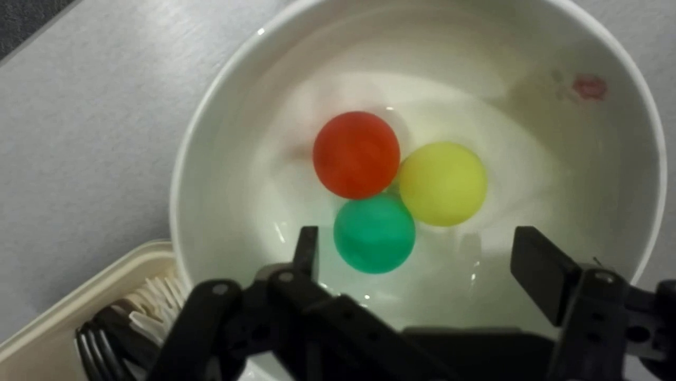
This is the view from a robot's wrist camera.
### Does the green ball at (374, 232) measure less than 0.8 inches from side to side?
no

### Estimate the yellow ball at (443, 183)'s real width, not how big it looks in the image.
1.6 inches

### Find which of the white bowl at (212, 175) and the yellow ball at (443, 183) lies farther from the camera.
the yellow ball

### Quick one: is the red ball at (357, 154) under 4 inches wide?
yes

